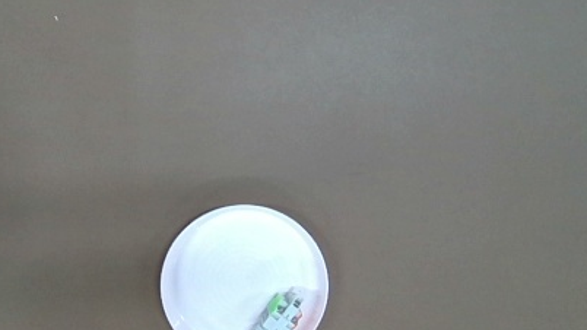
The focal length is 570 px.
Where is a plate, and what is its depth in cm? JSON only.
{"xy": [243, 253], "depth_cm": 62.3}
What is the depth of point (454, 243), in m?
0.623
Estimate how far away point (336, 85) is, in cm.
60.6
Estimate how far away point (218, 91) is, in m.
0.610
